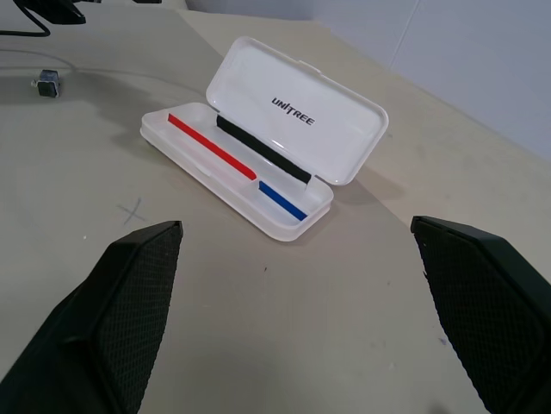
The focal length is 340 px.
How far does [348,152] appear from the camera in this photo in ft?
1.08

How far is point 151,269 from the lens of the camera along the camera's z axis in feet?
0.25

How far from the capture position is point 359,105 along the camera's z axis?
324 millimetres

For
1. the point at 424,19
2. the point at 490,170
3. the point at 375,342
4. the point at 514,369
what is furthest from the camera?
the point at 424,19

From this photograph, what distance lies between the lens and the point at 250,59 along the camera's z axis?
378 mm

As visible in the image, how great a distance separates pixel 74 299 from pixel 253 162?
30.3 centimetres

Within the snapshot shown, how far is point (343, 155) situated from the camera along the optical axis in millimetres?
330

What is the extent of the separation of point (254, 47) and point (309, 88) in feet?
0.28

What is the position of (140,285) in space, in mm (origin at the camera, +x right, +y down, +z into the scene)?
(-27, 17, 72)

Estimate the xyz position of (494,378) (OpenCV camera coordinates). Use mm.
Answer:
(44, 34, 66)

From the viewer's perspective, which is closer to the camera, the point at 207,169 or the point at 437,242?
the point at 437,242

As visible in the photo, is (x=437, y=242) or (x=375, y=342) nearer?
(x=437, y=242)

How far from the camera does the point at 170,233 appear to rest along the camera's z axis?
0.303 feet

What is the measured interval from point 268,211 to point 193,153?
0.10m

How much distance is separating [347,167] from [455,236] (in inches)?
9.96

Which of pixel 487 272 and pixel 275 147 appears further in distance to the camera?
pixel 275 147

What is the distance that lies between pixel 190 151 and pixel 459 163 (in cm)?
41.7

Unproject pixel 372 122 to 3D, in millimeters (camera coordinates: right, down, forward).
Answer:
(97, -79, 319)

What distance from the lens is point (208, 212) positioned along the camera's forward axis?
0.974 ft

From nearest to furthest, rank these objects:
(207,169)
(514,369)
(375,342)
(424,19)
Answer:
1. (514,369)
2. (375,342)
3. (207,169)
4. (424,19)

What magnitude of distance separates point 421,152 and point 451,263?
487 millimetres

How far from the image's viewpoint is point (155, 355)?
8.0 centimetres

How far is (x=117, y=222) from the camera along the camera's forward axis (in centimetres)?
26.5
